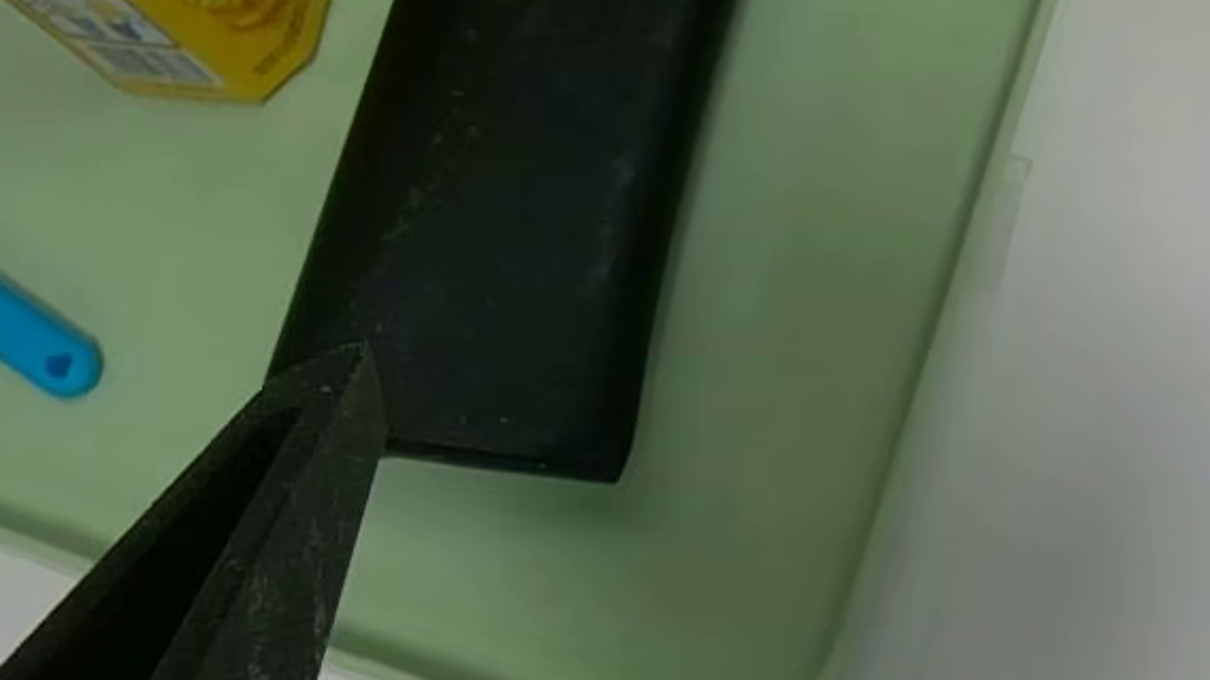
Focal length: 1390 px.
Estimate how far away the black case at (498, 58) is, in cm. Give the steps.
Physical size ≈ 6.5 cm
Edge pixels: (388, 29), (701, 112)
Apparent size = √((701 - 388)² + (112 - 29)²) = 324 px
Depth = focal length · physical size / apparent size = 1390 · 6.5 / 324 = 27.9 cm
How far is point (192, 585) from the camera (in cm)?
9.2
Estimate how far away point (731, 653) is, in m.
0.268
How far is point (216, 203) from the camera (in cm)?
31.7
